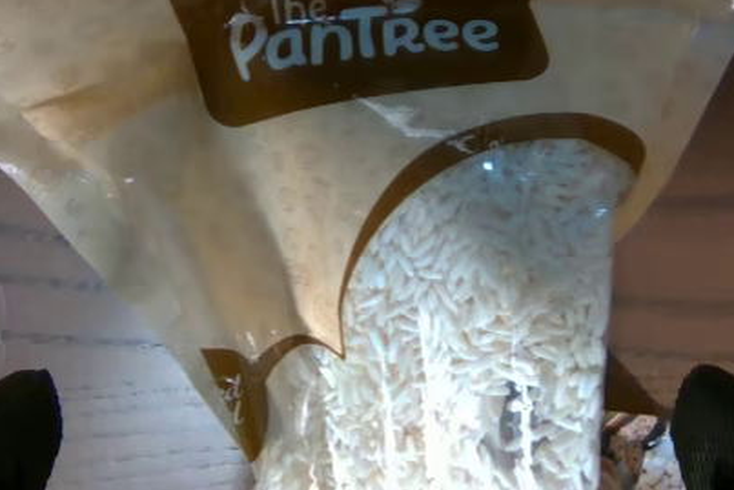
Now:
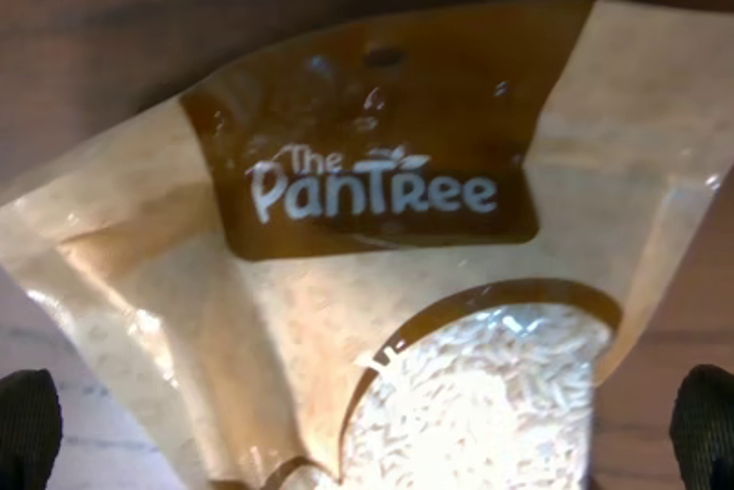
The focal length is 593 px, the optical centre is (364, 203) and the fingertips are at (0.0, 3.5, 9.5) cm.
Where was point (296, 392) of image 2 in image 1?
[290, 265]
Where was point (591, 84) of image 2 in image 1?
out of view
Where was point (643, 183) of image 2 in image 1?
[666, 12]
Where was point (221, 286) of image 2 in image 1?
[203, 153]
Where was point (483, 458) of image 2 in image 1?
[494, 316]
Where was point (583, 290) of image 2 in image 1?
[599, 124]
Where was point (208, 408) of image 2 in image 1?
[193, 274]
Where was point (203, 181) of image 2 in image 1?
[175, 38]
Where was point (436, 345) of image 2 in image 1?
[437, 193]
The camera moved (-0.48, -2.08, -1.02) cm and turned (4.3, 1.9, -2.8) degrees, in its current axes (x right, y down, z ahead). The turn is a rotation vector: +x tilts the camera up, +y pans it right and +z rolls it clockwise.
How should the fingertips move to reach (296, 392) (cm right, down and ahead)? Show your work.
Same point in image 1: (290, 265)
Lens distortion: small
With the camera's turn undone = (290, 265) rotated by (-4.3, -1.9, 2.8) degrees = (265, 307)
Shift in y = 307 - 392 = -85 px
Pixels from centre = 307 - 203 = 104 px
Depth = (focal length · move down - pixels from centre · move ahead) / shift = (593 · (-2.08) - 104 · (-1.02)) / (-85) = (-1233.44 - (-106.08)) / (-85) = -1127.36 / (-85) = 13.3 cm
Right of the camera = (x - centre x) · depth / focal length = (296 - 364) · 13.3 / 593 = -1.5 cm
Down from the camera = (y - centre y) · depth / focal length = (392 - 203) · 13.3 / 593 = 4.2 cm
From the fingertips = (right, down, depth) - fingertips = (-1.5, 4.2, 13.3) - (0.0, 3.5, 9.5) = (-1.5, 0.7, 3.8) cm
Between the fingers? no
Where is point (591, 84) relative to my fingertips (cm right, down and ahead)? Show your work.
Same point in image 1: out of view, so can't triangulate
Depth ≈ 11.1 cm
Right of the camera = (x - centre x) · depth / focal length = (591 - 364) · 11.1 / 593 = 4.2 cm
Down from the camera = (y - centre y) · depth / focal length = (84 - 203) · 11.1 / 593 = -2.2 cm
From the fingertips = (right, down, depth) - fingertips = (4.2, -2.2, 11.1) - (0.0, 3.5, 9.5) = (4.2, -5.7, 1.6) cm
Between the fingers? no
